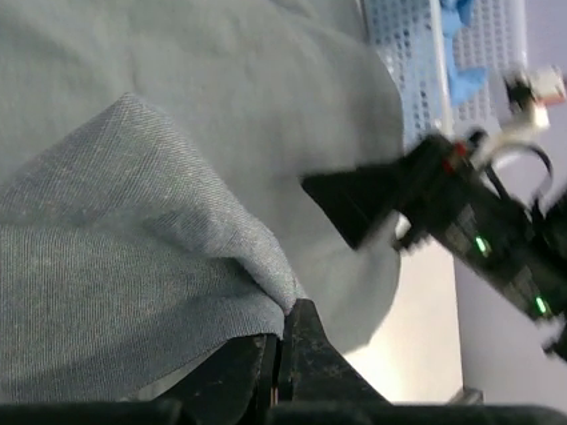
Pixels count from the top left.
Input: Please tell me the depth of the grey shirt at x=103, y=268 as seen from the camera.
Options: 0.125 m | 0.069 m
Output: 0.125 m
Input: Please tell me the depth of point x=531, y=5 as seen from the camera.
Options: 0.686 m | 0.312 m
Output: 0.686 m
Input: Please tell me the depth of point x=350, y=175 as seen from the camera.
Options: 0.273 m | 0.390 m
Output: 0.390 m
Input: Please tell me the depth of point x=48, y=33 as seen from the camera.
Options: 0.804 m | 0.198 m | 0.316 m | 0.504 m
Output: 0.316 m
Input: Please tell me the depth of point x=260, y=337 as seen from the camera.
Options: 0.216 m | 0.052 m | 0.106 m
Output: 0.106 m
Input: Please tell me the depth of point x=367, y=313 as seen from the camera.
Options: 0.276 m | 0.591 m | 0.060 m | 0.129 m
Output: 0.591 m
